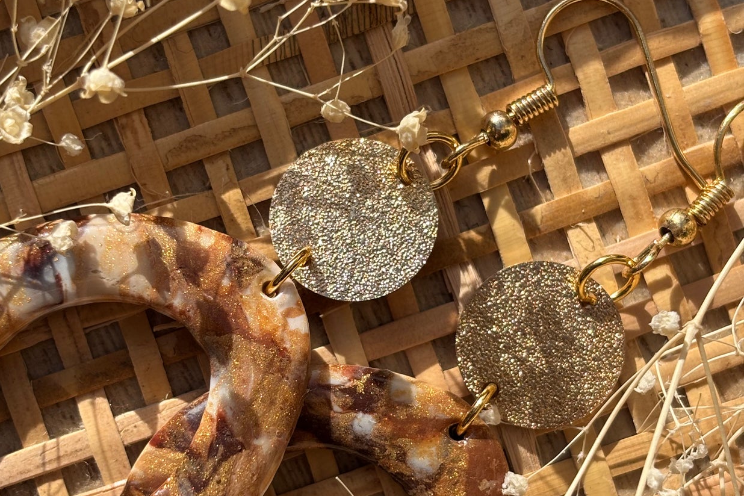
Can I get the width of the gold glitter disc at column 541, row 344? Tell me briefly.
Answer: I'd put it at 1.5 cm.
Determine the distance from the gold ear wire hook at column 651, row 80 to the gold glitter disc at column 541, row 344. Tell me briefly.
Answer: Approximately 2.6 cm.
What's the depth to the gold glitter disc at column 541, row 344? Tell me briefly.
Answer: Depth: 13.6 cm.
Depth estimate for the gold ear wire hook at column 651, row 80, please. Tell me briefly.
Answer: The depth is 14.0 cm.
